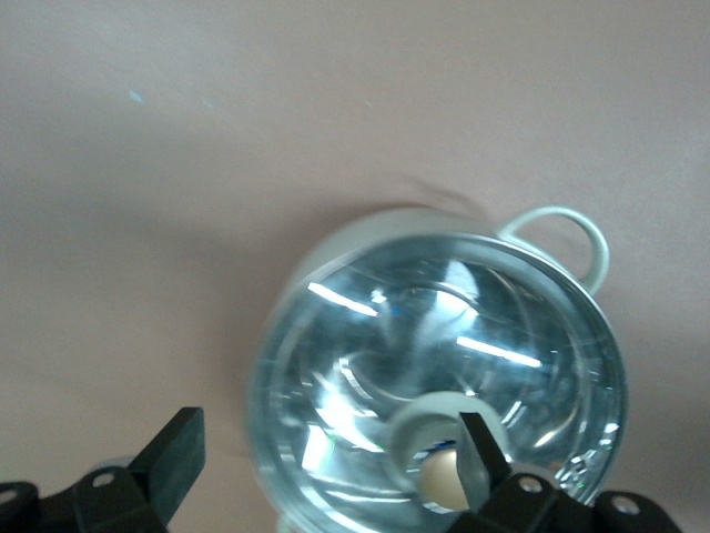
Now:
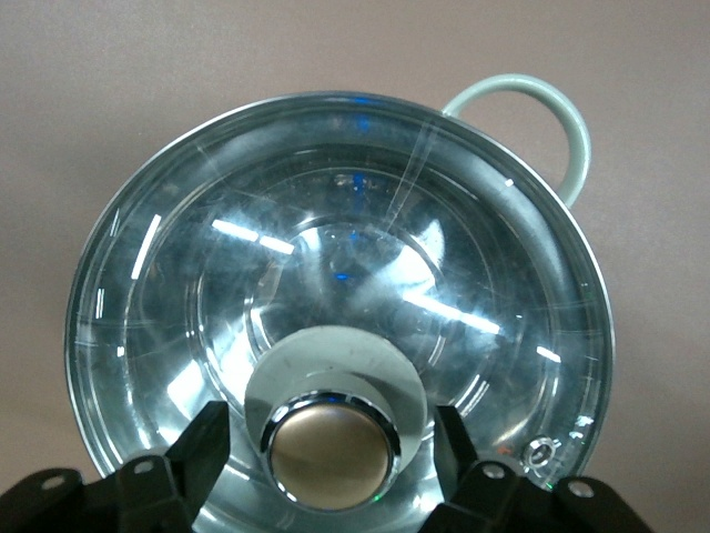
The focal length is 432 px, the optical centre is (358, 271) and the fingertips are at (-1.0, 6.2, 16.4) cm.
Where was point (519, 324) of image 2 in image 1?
[554, 359]
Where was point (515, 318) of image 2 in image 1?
[549, 353]
